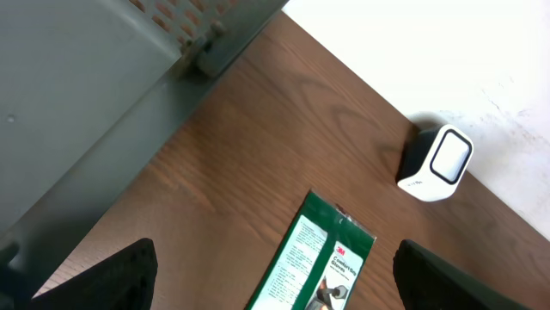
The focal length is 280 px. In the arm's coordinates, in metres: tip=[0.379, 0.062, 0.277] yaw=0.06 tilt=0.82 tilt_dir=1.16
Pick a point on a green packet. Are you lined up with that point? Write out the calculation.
Green packet: at (315, 265)
Going straight down, the gripper lands at: (174, 235)
Error right in the image ~ 0.198 m
Error up in the image ~ -0.041 m
Image right, in the arm's axes = (cos(yaw), sin(yaw)) = (cos(0.06), sin(0.06)) = (0.998, 0.060)
Image up, in the arm's axes = (-sin(yaw), cos(yaw)) = (-0.060, 0.998)
Move = error right * image right + error up * image up = 0.198 * (0.998, 0.060) + (-0.041) * (-0.060, 0.998) = (0.200, -0.029) m
Target = tip + move = (0.379, 0.062) + (0.200, -0.029) = (0.579, 0.033) m
Distance to move = sqrt(0.200**2 + (-0.029)**2) = 0.202 m
Lined up (within 0.02 m)? 0.202 >= 0.02, so no
